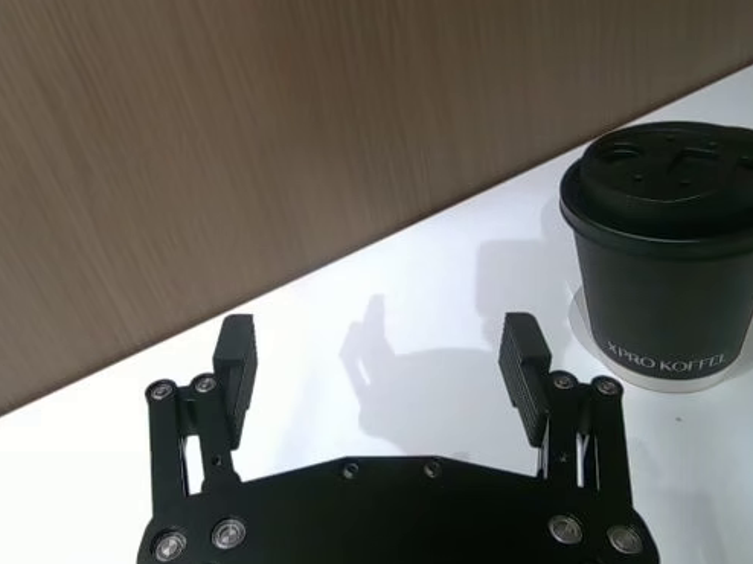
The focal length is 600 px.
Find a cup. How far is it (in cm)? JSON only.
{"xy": [679, 208], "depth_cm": 21.4}
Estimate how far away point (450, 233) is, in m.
0.423
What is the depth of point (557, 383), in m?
0.155
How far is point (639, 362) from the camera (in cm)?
26.7
